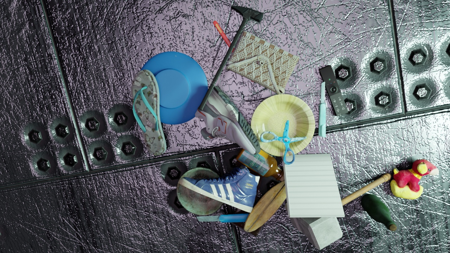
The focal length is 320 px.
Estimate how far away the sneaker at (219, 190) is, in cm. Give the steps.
Edges: (180, 178), (253, 205)
True size across the line of sight: about 22.9 cm
Apparent size = sqrt((253 - 180)^2 + (205 - 178)^2) = 78 px
Distance from the camera = focal length * true size / apparent size = 320 * 22.9 / 78 = 93.9 cm
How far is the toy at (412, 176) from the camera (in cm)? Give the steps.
Edges: (393, 173), (438, 173)
True size across the line of sight: about 13.2 cm
Apparent size = 438 - 393 = 45 px
Distance from the camera = focal length * true size / apparent size = 320 * 13.2 / 45 = 93.9 cm
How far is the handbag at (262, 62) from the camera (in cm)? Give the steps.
Edges: (234, 48), (290, 75)
True size across the line of sight: about 17.7 cm
Apparent size = sqrt((290 - 234)^2 + (75 - 48)^2) = 62 px
Distance from the camera = focal length * true size / apparent size = 320 * 17.7 / 62 = 91.4 cm
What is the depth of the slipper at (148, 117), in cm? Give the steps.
Edges: (142, 70), (154, 155)
True size across the line of sight: about 26.1 cm
Apparent size = sqrt((154 - 142)^2 + (155 - 70)^2) = 86 px
Distance from the camera = focal length * true size / apparent size = 320 * 26.1 / 86 = 97.1 cm
